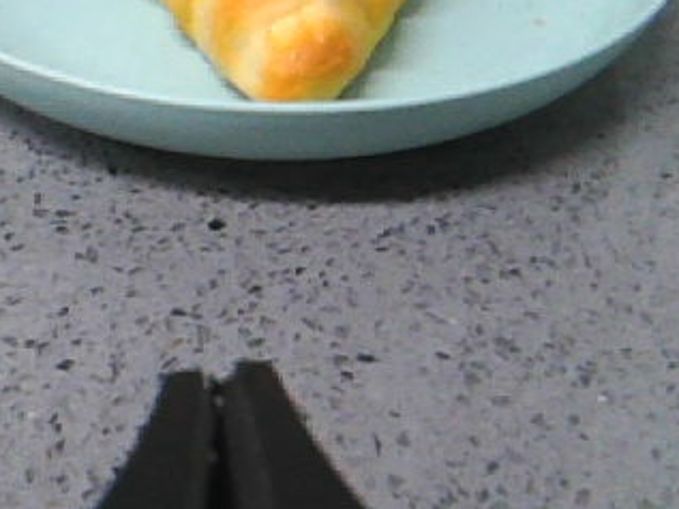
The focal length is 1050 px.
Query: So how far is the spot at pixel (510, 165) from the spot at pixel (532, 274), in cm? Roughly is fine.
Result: 3 cm
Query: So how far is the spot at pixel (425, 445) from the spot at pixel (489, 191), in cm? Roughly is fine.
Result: 7 cm
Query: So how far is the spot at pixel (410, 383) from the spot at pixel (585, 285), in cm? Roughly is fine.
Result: 4 cm
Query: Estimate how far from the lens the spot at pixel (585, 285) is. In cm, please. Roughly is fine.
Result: 20 cm
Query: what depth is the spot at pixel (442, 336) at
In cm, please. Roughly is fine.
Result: 19 cm
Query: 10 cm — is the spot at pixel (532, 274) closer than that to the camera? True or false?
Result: false
